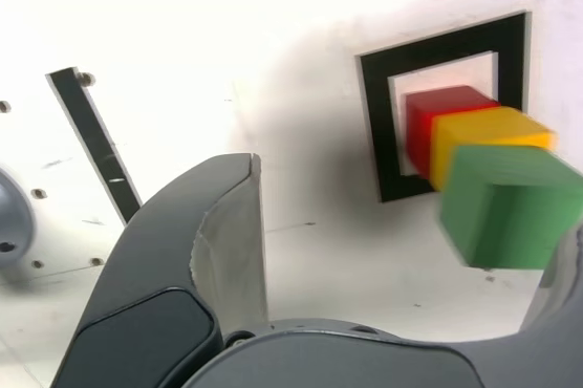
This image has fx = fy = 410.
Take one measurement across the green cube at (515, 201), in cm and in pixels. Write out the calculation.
Actual span ≈ 5.5 cm
Edge pixels: (514, 267), (517, 146)
Span in the image = √((517 − 514)² + (267 − 146)²) = 121 px
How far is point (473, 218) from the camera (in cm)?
17.4
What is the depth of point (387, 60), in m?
0.247
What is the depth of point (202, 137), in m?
0.276
